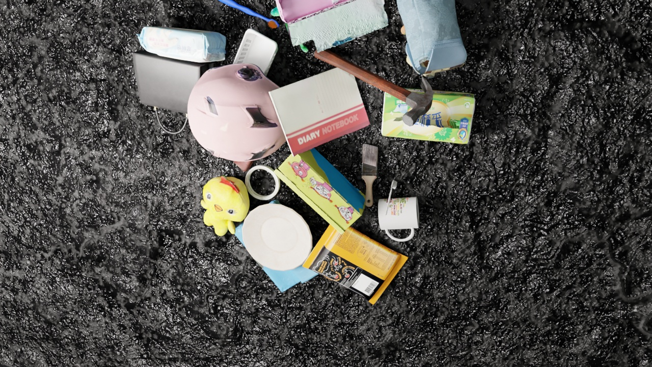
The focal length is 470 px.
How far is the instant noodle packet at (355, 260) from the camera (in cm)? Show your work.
Opposite edges: (318, 240), (392, 280)
Actual span across the view ≈ 21.4 cm
Apparent span = √((392 - 318)² + (280 - 240)²) = 84 px
Distance from the camera = focal length × actual span / apparent span = 470 × 21.4 / 84 = 119.7 cm
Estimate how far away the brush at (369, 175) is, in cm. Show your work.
Opposite edges: (370, 144), (369, 207)
Actual span across the view ≈ 15.0 cm
Apparent span = √((370 - 369)² + (207 - 144)²) = 63 px
Distance from the camera = focal length × actual span / apparent span = 470 × 15.0 / 63 = 111.9 cm
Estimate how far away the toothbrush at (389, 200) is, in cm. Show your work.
Opposite edges: (396, 181), (387, 209)
Actual span across the view ≈ 6.8 cm
Apparent span = √((396 - 387)² + (209 - 181)²) = 29 px
Distance from the camera = focal length × actual span / apparent span = 470 × 6.8 / 29 = 110.2 cm
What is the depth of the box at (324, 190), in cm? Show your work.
Opposite edges: (289, 155), (358, 219)
Actual span across the view ≈ 22.6 cm
Apparent span = √((358 - 289)² + (219 - 155)²) = 94 px
Distance from the camera = focal length × actual span / apparent span = 470 × 22.6 / 94 = 113.0 cm
